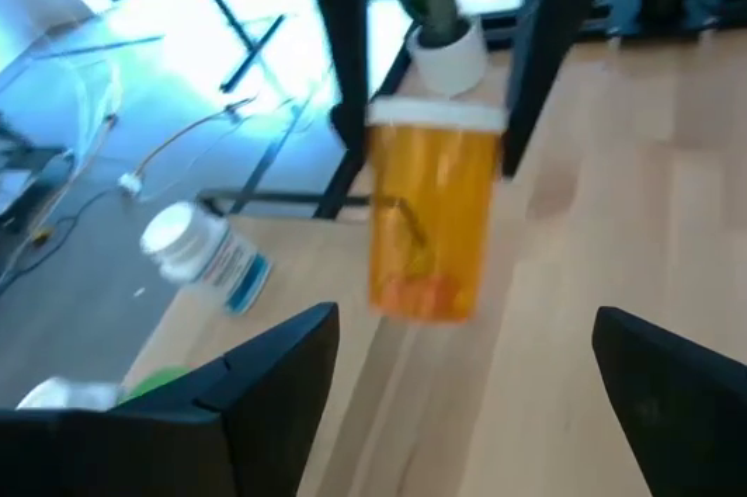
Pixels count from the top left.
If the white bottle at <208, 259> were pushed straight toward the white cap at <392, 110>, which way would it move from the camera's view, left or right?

Right

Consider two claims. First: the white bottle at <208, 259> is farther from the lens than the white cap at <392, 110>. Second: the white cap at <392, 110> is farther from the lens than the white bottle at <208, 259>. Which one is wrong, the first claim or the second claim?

The second claim

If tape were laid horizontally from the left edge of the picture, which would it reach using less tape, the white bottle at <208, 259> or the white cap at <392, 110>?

The white bottle

